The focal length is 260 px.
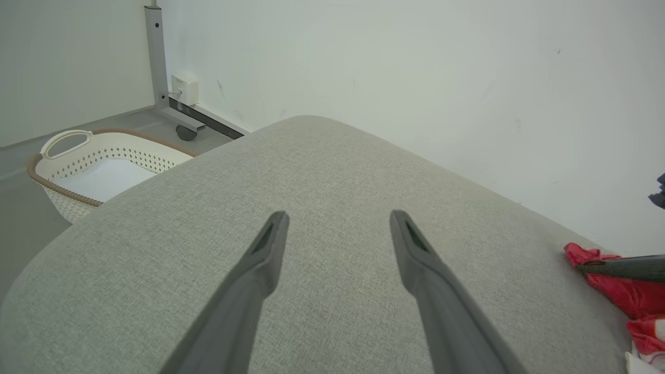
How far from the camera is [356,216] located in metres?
0.27

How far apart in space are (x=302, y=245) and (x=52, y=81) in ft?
2.63

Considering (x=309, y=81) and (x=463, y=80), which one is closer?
(x=463, y=80)

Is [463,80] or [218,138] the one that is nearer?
[463,80]

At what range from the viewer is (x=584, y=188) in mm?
605

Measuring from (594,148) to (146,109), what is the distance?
4.219 ft

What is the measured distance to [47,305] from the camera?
5.94 inches

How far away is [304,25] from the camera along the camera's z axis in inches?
27.20

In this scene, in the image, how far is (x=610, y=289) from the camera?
0.833 ft

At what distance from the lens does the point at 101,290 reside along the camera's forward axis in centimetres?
16.4

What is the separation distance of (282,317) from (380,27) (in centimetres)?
66.9

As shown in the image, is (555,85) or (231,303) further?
(555,85)

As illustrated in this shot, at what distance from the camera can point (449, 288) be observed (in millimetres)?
66

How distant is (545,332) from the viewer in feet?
0.69

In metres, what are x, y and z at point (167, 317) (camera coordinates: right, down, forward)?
(-0.103, 0.086, 0.158)

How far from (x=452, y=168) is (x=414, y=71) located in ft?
0.92

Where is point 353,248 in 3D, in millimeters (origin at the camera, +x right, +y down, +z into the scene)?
(21, 62, 234)
